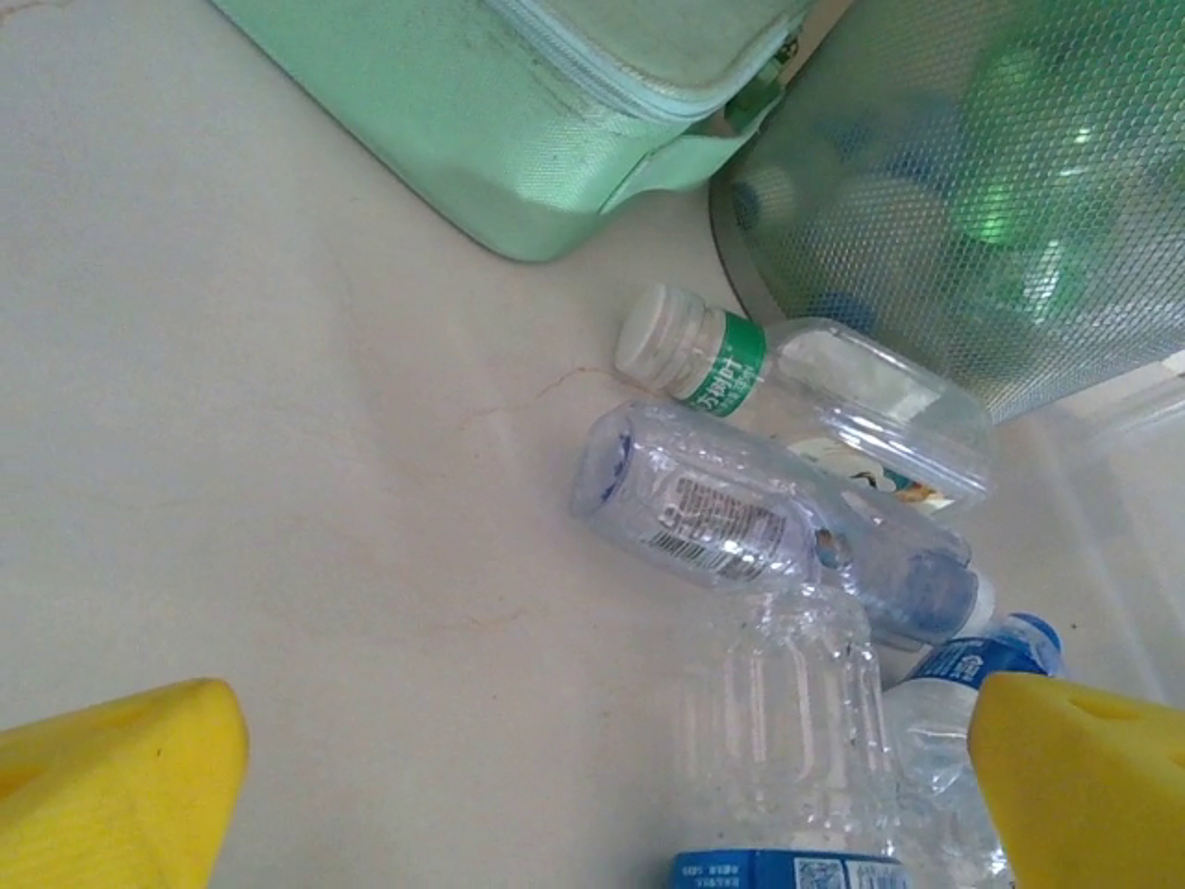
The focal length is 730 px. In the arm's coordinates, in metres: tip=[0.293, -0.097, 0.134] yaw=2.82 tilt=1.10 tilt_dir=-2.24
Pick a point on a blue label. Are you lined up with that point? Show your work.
Blue label: pixel (965, 662)
Spot straight below the gripper: (343, 798)
Gap right in the image ~ 0.206 m
Gap up in the image ~ 0.051 m
Image right, in the arm's axes = (cos(yaw), sin(yaw)) = (cos(2.82), sin(2.82)) = (-0.949, 0.316)
Image up, in the arm's axes = (-sin(yaw), cos(yaw)) = (-0.316, -0.949)
Move = gap right * image right + gap up * image up = 0.206 * (-0.949, 0.316) + 0.051 * (-0.316, -0.949) = (-0.212, 0.017) m
New position = tip + move = (0.293, -0.097) + (-0.212, 0.017) = (0.081, -0.080) m
Length of the move = sqrt((-0.212)**2 + 0.017**2) = 0.213 m
Lined up (within 0.02 m)? 0.213 >= 0.02, so no
